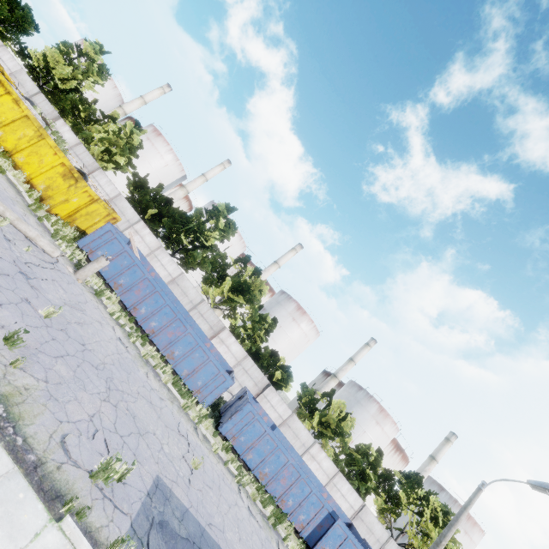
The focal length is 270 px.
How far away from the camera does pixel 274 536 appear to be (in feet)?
38.8

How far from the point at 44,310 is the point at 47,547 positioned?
244 inches

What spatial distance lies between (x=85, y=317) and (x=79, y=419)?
200 inches

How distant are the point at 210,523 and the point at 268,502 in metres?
5.66

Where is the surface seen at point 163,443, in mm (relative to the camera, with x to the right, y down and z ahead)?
(-3661, 5555, 9047)

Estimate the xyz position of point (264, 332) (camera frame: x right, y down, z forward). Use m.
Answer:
(-1.11, 6.52, 30.91)

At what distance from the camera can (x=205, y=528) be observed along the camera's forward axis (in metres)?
7.79

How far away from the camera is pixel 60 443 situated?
5477mm

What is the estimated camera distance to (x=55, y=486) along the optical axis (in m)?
4.75

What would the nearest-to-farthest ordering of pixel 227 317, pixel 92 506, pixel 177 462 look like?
1. pixel 92 506
2. pixel 177 462
3. pixel 227 317

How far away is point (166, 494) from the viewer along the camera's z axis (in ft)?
24.0

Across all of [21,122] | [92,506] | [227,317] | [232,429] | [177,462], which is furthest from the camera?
[227,317]

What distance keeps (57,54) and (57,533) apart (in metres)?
35.9

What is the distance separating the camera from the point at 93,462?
586 cm

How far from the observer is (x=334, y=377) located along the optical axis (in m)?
54.2

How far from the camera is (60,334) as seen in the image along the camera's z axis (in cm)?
816

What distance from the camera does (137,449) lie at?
24.9ft

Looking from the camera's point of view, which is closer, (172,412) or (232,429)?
(172,412)

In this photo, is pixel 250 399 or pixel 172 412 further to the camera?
pixel 250 399

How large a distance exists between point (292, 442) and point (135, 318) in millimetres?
15548

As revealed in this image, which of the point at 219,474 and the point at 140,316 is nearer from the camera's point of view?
the point at 219,474

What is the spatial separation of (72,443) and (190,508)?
431cm

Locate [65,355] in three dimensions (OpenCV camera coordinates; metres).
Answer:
(-5.82, 2.26, 7.65)
